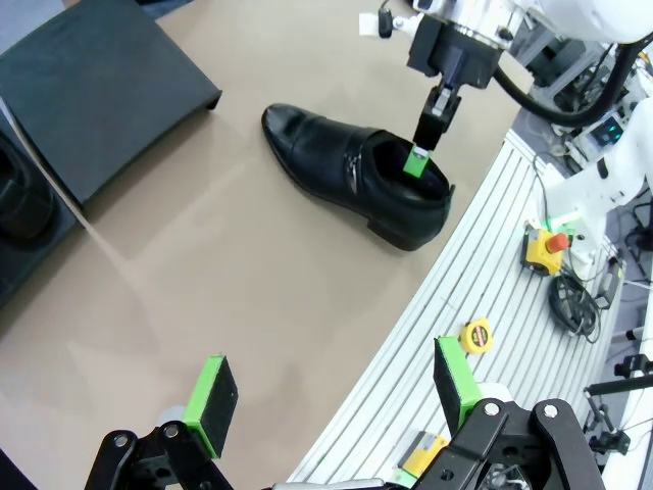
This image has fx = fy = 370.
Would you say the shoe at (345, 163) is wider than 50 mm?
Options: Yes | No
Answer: Yes
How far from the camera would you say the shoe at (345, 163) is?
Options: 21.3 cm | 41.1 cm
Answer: 41.1 cm
